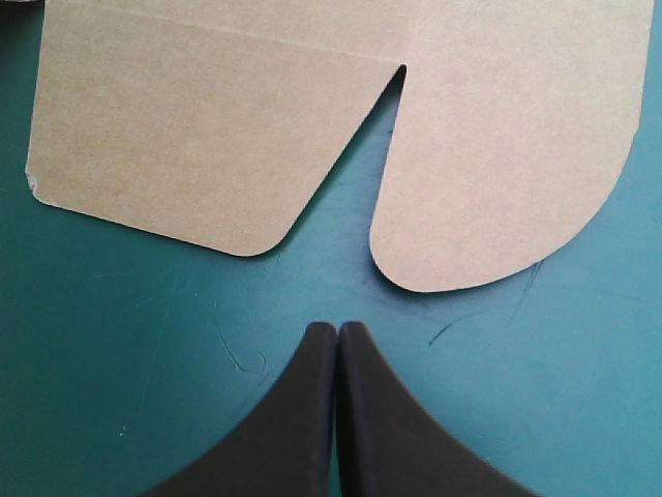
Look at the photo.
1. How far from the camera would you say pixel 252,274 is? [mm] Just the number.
203
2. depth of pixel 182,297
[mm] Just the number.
205
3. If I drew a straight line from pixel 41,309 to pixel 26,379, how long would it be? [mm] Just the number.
27
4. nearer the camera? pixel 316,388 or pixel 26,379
pixel 316,388
